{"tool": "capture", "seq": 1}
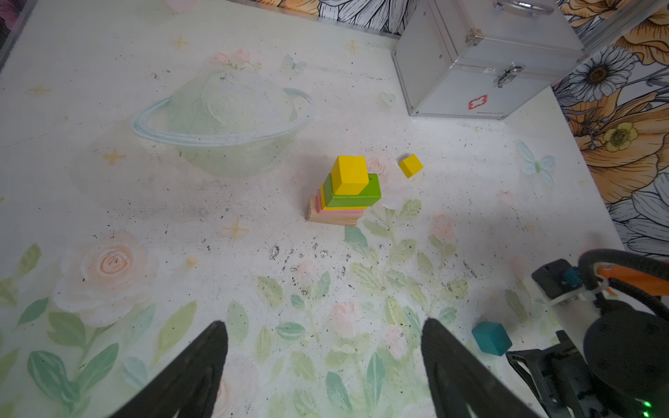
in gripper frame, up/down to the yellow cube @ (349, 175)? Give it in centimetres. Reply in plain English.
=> A correction of 0.3 centimetres up.
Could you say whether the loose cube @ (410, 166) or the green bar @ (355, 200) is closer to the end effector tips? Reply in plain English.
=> Nearer: the green bar
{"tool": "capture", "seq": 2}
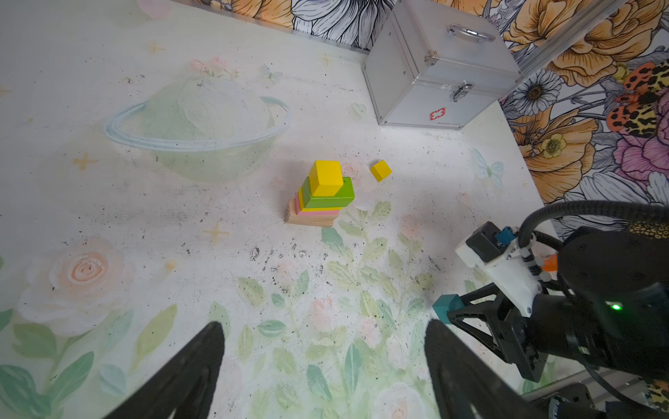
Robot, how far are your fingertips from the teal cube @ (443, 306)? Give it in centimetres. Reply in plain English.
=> 32.2 centimetres.
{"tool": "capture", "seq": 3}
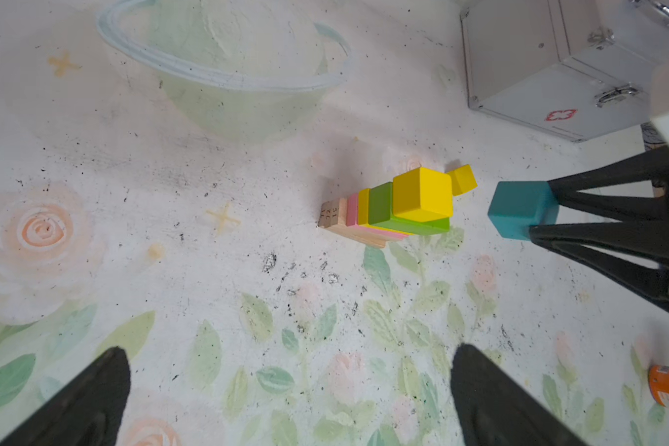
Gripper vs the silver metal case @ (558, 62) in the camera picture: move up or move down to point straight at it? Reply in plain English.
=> Nudge it up.
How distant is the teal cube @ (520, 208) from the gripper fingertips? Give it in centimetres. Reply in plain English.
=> The fingertips are 20.6 centimetres from the teal cube @ (520, 208).
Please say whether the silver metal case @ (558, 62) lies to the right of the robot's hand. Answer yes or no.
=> Yes
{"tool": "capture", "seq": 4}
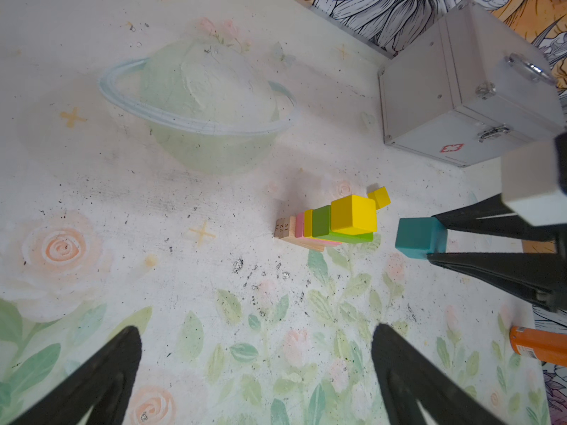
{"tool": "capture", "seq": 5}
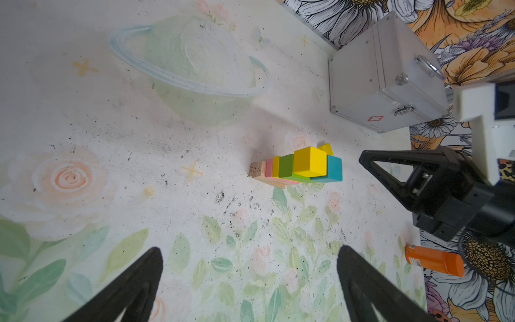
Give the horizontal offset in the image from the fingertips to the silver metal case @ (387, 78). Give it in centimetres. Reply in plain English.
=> Should be 28.4 centimetres right.
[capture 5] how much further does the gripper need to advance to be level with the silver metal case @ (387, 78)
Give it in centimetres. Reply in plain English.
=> Around 33.1 centimetres to go.
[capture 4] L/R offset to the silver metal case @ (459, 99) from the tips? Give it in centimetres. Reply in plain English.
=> Estimate: 30.1 centimetres right.
